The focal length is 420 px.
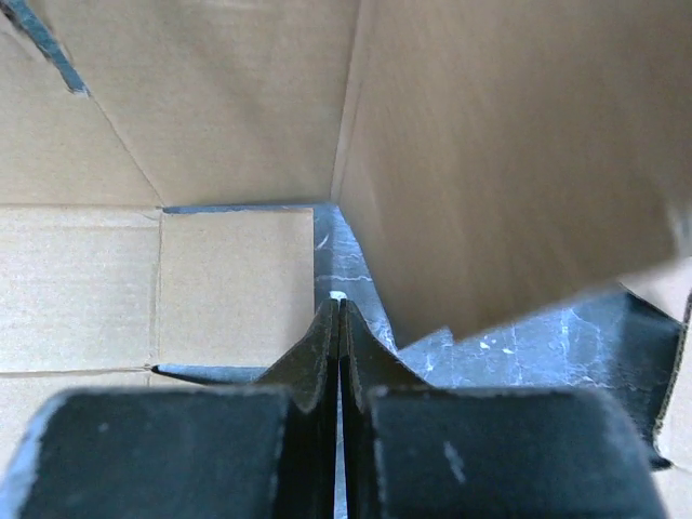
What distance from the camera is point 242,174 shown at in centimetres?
14.1

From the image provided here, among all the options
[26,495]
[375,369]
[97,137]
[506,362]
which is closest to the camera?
[26,495]

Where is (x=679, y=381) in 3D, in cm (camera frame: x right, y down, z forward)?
(14.5, 5.2, 18.1)

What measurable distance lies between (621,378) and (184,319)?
0.604ft

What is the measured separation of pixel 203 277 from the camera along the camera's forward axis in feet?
0.527

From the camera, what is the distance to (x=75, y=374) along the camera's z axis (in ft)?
0.488

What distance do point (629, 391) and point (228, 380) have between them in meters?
0.169

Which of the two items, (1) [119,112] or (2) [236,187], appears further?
(2) [236,187]

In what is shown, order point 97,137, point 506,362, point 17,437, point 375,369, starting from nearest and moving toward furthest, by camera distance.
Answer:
1. point 375,369
2. point 97,137
3. point 17,437
4. point 506,362

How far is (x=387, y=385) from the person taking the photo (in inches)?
3.14

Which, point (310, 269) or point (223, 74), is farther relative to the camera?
point (310, 269)

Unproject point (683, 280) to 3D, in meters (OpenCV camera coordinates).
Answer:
(0.154, 0.009, 0.190)

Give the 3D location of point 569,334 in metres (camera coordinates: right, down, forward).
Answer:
(0.097, 0.032, 0.181)

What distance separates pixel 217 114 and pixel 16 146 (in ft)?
0.199

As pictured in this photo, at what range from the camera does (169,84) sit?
0.097 metres

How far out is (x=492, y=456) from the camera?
31 millimetres

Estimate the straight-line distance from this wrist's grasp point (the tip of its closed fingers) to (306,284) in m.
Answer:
0.022

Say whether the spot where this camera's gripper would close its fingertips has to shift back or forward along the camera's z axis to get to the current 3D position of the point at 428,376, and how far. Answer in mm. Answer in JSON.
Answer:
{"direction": "forward", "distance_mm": 20}

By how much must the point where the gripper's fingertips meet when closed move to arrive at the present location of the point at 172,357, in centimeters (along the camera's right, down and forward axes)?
(-6.1, 1.7, 0.5)

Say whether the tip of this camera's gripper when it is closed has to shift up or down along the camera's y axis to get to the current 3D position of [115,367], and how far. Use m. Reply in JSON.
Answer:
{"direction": "down", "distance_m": 0.020}

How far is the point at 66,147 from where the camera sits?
0.392 feet

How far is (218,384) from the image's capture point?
0.156 metres

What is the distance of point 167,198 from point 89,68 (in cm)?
6.7

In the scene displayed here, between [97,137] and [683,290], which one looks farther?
[683,290]

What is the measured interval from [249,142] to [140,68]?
0.036 metres

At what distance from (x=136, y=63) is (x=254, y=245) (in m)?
0.084

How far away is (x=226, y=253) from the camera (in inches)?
6.43
